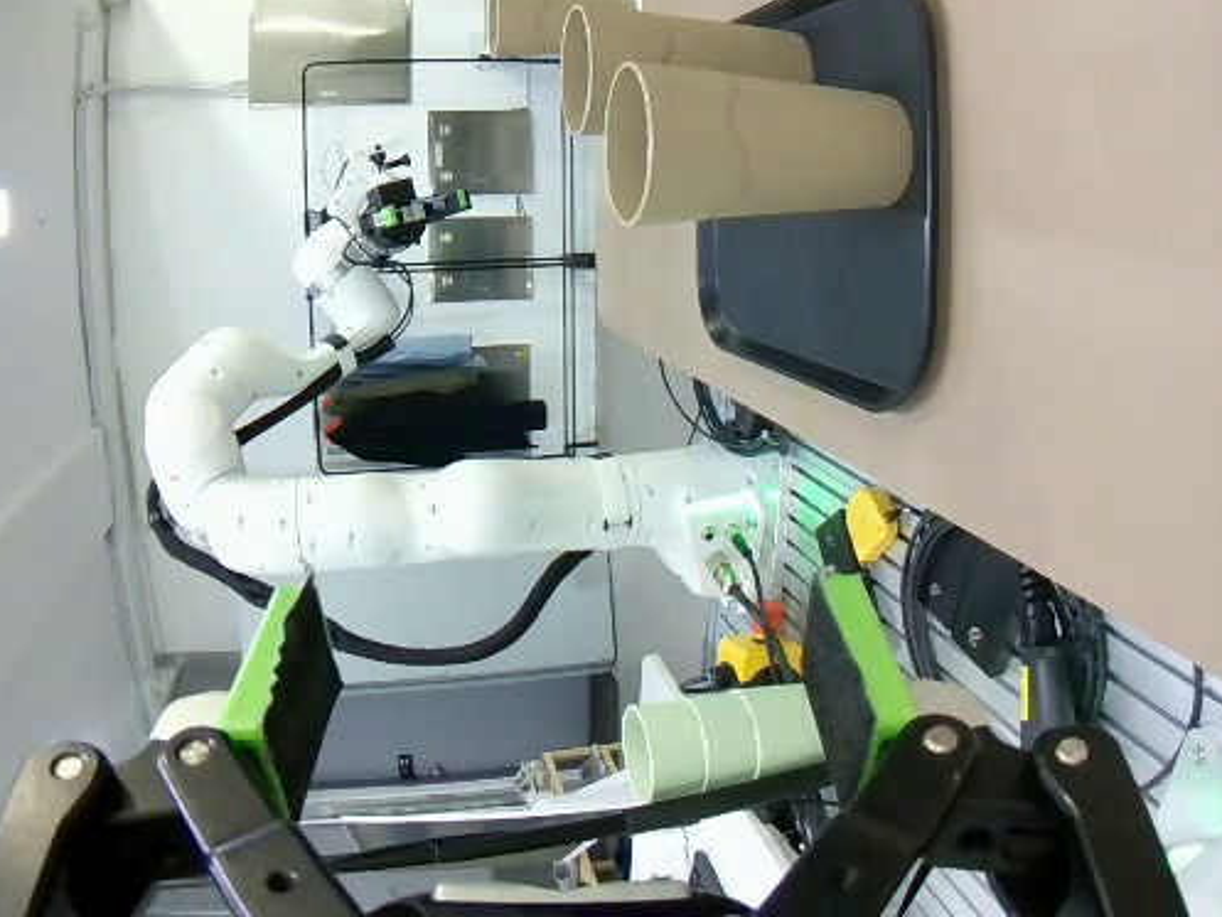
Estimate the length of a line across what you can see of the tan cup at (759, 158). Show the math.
True span ≈ 7.1 cm
Edges: (759, 79), (759, 215)
Span in pixels = 215 − 79 = 136 px
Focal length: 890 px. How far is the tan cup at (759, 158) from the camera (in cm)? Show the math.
Distance from the camera = focal length × true span ÷ span in pixels = 890 × 7.1 ÷ 136 = 46.5 cm
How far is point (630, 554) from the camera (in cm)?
410.6
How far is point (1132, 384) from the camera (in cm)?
31.5
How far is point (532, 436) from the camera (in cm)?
423.3
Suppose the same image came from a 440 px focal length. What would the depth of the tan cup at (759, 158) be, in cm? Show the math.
Distance from the camera = focal length × true span ÷ span in pixels = 440 × 7.1 ÷ 136 = 23.0 cm
